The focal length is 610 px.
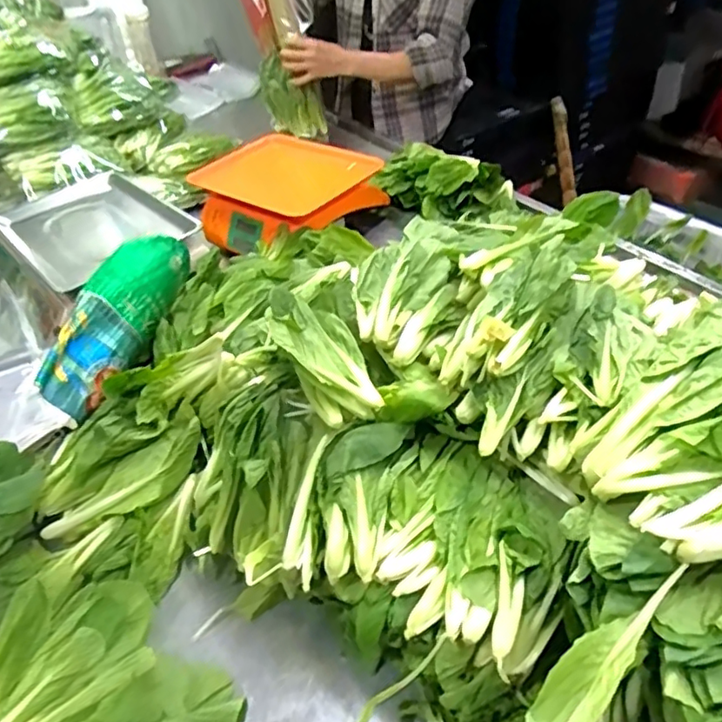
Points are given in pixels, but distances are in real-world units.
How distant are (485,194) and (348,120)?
0.631m

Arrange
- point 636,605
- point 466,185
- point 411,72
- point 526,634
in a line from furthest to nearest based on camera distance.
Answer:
1. point 411,72
2. point 466,185
3. point 526,634
4. point 636,605

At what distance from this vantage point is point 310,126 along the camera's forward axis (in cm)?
140.1

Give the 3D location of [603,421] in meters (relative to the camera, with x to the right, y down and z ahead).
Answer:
(0.174, 0.043, 0.436)

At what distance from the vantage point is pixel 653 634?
14.60 inches

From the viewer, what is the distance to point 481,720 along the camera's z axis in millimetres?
488

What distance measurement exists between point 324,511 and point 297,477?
0.044 metres

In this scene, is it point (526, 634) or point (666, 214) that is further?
point (666, 214)

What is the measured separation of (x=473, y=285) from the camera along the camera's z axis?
55.9cm

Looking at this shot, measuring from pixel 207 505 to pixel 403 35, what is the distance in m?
1.163

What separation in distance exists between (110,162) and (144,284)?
1.541ft

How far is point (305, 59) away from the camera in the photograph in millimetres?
1267

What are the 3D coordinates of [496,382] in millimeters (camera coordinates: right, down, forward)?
(112, 18, 505)

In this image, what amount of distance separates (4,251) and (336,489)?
798 millimetres

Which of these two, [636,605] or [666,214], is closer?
[636,605]

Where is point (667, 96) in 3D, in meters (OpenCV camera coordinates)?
(1.198, -1.031, 2.377)

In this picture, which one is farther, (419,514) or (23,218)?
(23,218)

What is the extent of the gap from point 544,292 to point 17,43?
1179mm

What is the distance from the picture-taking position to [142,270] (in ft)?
2.604

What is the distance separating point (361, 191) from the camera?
42.01 inches

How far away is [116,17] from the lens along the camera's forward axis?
1.546 m

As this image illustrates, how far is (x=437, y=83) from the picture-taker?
1339 millimetres

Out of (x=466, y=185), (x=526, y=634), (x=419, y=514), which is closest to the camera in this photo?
(x=526, y=634)
